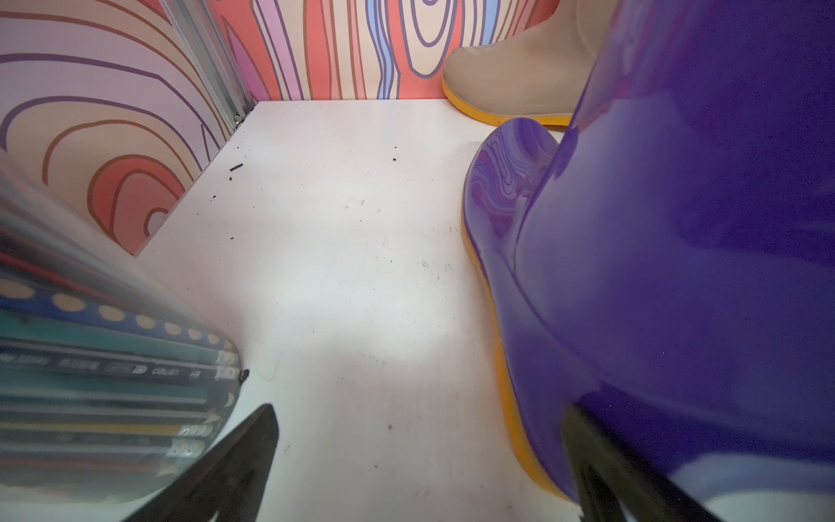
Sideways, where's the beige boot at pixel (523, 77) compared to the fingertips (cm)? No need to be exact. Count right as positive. 10
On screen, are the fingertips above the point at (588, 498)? yes
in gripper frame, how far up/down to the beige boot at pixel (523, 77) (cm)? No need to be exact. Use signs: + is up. 11
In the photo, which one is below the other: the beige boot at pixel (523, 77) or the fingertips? the fingertips
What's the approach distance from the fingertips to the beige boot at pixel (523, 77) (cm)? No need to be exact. 27
